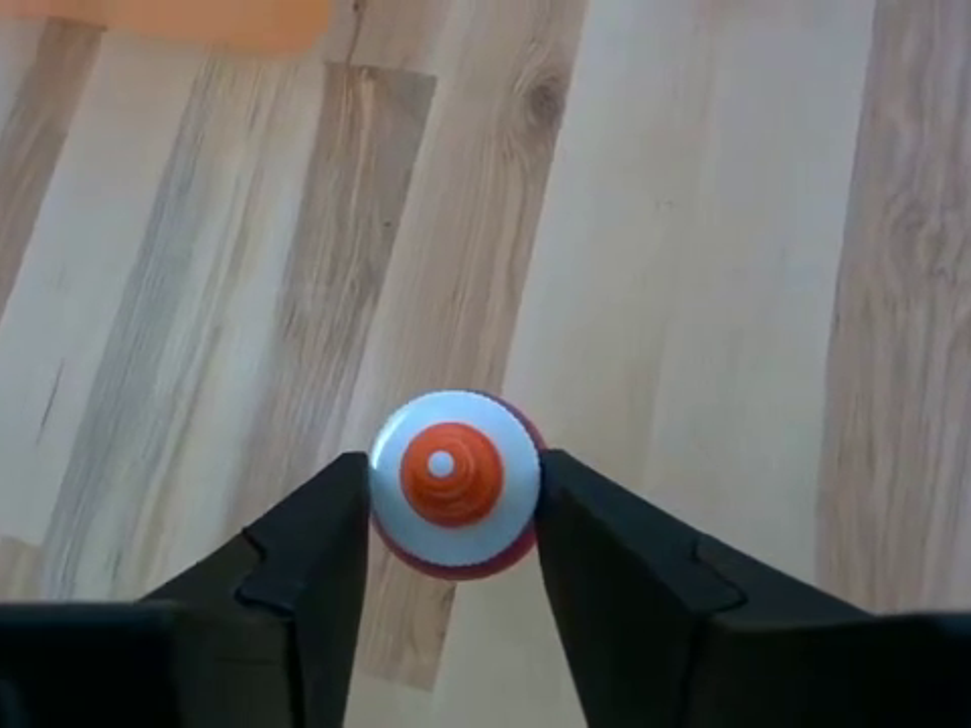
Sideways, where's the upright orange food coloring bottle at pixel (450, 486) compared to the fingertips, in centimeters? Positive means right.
-0.2
